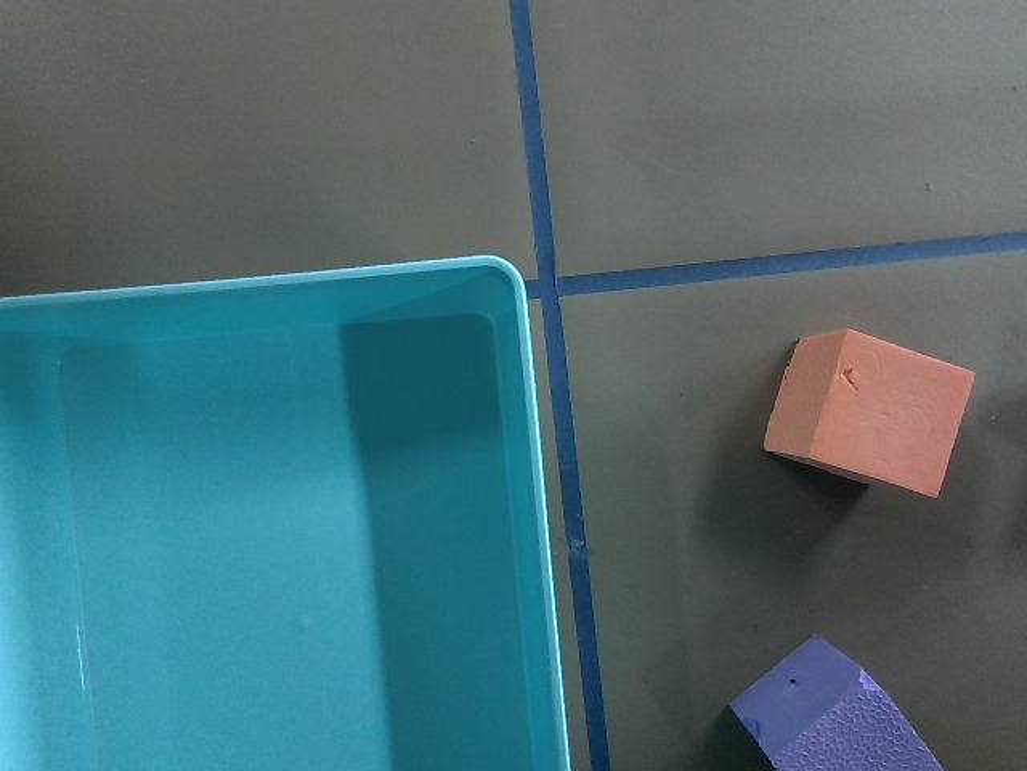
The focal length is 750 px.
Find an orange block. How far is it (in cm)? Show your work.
Pixel: (868, 410)
Opposite edges: (848, 475), (890, 344)
Size in pixels = √((890 - 848)² + (475 - 344)²) = 138 px
Actual size ≈ 6.2 cm
Distance from the camera = focal length × actual size / size in pixels = 750 × 6.2 / 138 = 33.7 cm
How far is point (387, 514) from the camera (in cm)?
38.4
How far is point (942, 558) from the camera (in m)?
0.397
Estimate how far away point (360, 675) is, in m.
0.383
